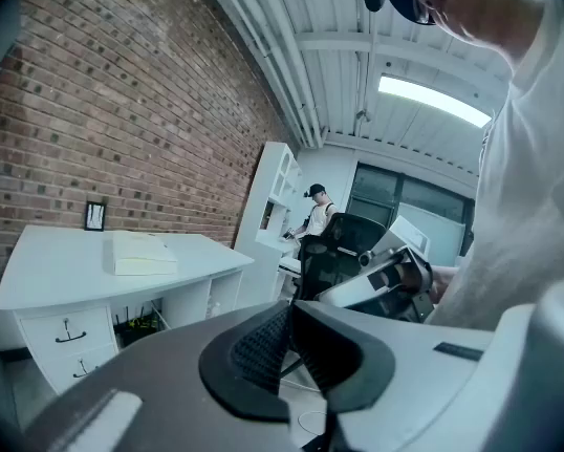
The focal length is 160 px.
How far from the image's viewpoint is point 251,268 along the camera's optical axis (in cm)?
173.8

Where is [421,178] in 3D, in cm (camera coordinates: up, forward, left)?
(90.6, 236.2, -269.2)

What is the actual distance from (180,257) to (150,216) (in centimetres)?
44.2

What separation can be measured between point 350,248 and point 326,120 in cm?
257.8

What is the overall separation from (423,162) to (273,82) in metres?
2.737

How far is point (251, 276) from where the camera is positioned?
1.732 meters

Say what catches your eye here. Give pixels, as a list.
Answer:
- folder (141,256)

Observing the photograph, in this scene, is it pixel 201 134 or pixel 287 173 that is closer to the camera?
pixel 201 134

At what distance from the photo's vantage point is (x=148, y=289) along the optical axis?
0.438 meters

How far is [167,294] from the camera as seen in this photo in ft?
3.089

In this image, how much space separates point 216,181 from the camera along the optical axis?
54.01 inches

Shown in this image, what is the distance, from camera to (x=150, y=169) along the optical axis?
0.804 meters

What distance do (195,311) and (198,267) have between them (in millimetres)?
367

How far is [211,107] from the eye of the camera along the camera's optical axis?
3.338ft

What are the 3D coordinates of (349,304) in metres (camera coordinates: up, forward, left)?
(-0.082, 0.146, -0.069)

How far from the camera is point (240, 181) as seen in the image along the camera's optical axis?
5.531 feet

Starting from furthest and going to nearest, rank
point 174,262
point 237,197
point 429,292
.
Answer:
point 237,197, point 174,262, point 429,292

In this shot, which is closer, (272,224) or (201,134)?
(201,134)
